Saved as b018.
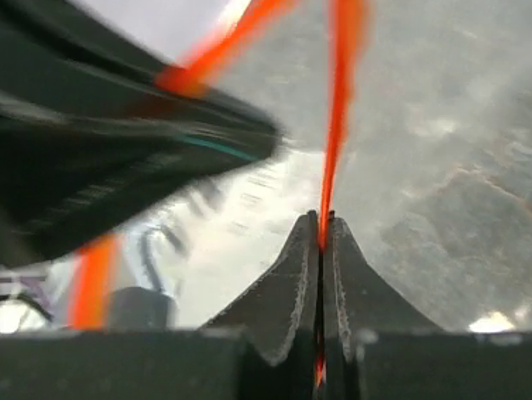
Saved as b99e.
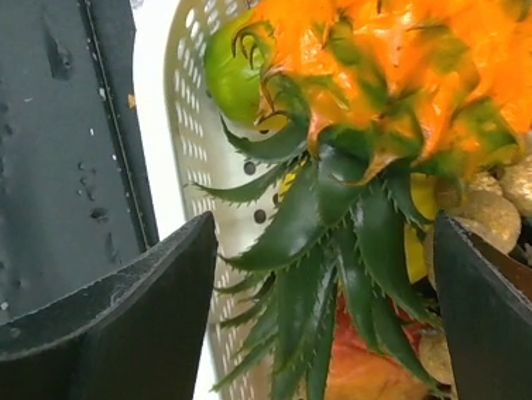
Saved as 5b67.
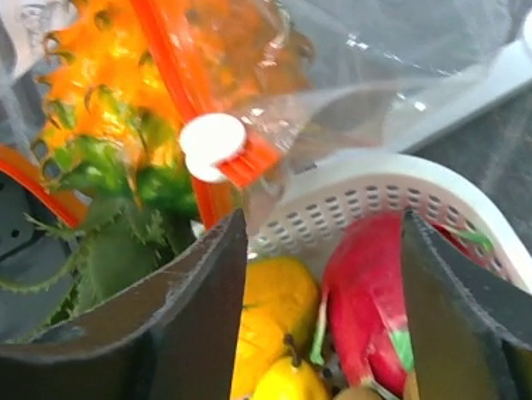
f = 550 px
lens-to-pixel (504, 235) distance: 26.2 centimetres.
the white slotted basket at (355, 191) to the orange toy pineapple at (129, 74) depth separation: 11.5 centimetres.
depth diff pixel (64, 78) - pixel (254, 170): 5.9 centimetres.
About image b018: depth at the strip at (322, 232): 13.0 centimetres.
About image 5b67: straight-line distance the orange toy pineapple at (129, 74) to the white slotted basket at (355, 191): 15.3 centimetres.
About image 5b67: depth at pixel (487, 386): 6.9 centimetres.
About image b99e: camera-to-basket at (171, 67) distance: 18.8 centimetres.
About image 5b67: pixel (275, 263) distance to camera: 31.8 centimetres.
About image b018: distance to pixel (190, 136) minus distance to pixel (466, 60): -20.1 centimetres.
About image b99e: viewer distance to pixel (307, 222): 15.7 centimetres.
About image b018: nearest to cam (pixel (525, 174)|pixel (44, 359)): Pixel (44, 359).
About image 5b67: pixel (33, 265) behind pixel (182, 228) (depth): 21.0 centimetres.
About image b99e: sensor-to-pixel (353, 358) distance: 21.6 centimetres.
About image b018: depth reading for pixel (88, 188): 15.0 centimetres.
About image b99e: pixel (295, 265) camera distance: 16.7 centimetres.
